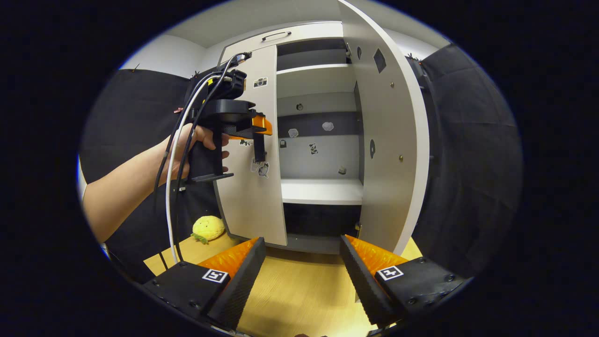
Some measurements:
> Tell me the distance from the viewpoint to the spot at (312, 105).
53.1cm.
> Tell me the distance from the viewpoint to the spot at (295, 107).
54.1cm.
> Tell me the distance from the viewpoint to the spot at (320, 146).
57.4cm.
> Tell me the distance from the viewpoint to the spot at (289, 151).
59.0cm.
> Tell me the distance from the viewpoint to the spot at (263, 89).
30.0cm.
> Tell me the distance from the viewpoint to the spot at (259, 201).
36.7cm.
